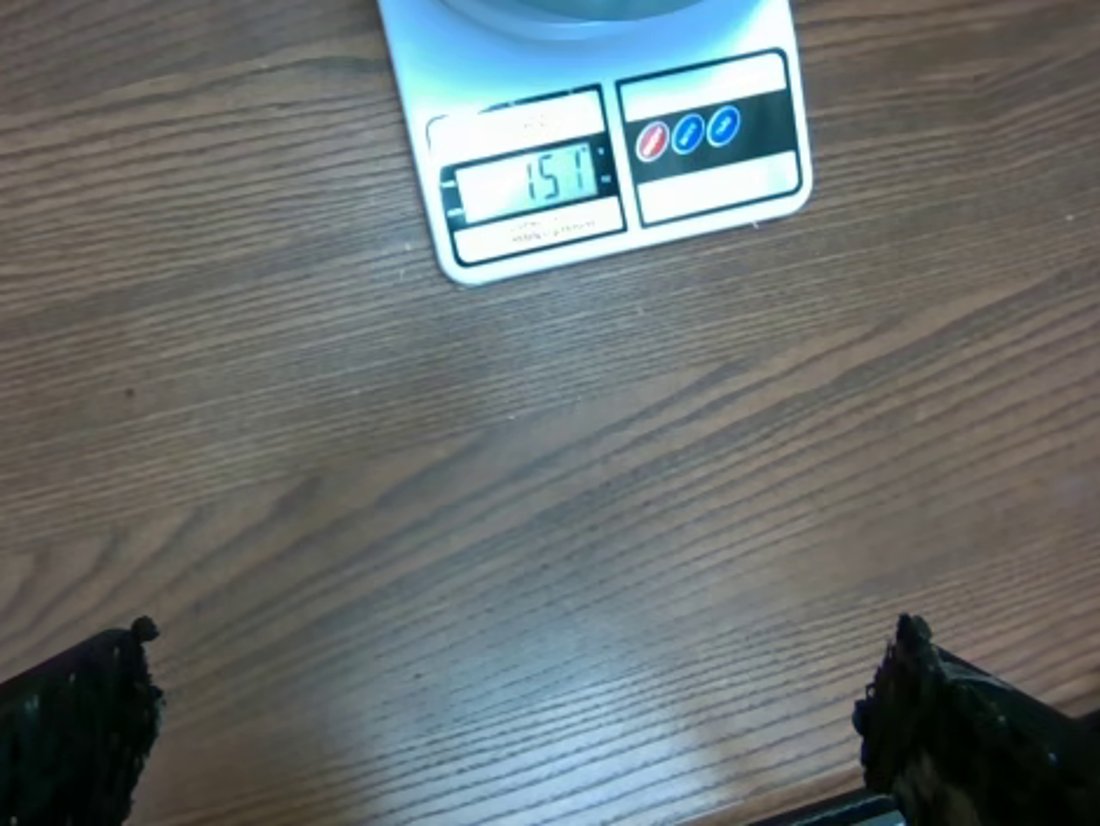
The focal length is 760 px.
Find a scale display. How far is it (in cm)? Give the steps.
Pixel: (548, 179)
Edges: (462, 197), (593, 168)
Apparent size = sqrt((593 - 462)**2 + (197 - 168)**2) = 134 px
True size ~ 5.1 cm
Distance = focal length * true size / apparent size = 760 * 5.1 / 134 = 28.9 cm
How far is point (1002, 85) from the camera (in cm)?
32.3
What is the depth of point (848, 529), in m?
0.334
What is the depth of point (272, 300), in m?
0.302
